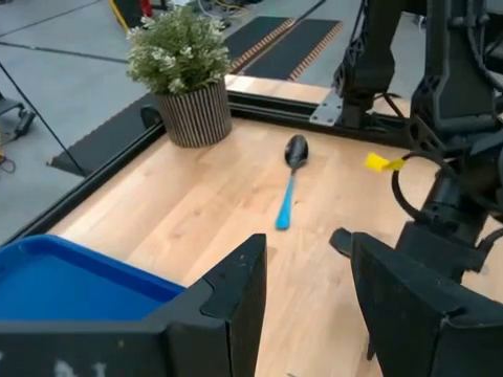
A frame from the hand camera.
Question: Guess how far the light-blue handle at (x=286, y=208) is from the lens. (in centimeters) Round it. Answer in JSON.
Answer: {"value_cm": 53}

